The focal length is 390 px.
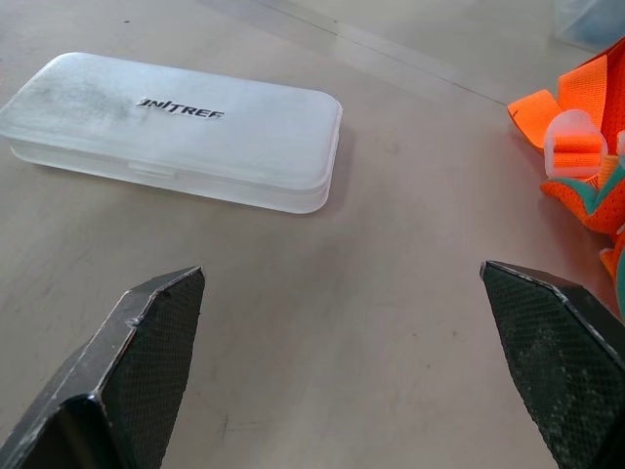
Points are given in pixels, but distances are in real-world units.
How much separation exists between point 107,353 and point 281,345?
9.3 cm

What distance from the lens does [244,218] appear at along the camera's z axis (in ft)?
0.599

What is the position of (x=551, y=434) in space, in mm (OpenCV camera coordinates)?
(46, 38, 72)

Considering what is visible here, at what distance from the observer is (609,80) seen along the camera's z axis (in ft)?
0.665

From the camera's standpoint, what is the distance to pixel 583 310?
67 mm

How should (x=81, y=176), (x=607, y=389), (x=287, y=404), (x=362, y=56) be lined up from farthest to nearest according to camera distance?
(x=362, y=56), (x=81, y=176), (x=287, y=404), (x=607, y=389)

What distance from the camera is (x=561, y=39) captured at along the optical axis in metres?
0.305

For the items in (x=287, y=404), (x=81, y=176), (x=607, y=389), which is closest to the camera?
(x=607, y=389)

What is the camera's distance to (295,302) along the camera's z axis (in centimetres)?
15.9

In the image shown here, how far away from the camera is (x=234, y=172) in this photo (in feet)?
0.554

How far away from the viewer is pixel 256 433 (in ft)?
0.427

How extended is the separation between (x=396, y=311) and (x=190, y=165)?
10.8 cm

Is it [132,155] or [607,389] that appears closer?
[607,389]

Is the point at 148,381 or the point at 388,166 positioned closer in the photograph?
the point at 148,381

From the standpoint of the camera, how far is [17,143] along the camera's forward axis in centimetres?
17.4

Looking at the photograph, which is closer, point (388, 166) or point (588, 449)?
point (588, 449)

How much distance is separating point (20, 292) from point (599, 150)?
27.7 cm

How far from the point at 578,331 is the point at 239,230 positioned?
0.138m

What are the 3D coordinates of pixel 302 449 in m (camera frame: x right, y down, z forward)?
(-0.002, 0.073, 0.129)

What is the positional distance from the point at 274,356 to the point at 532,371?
0.091 metres

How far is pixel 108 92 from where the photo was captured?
7.48 inches

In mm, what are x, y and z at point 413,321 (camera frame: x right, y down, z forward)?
(43, 36, 156)

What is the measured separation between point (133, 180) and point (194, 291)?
116 mm
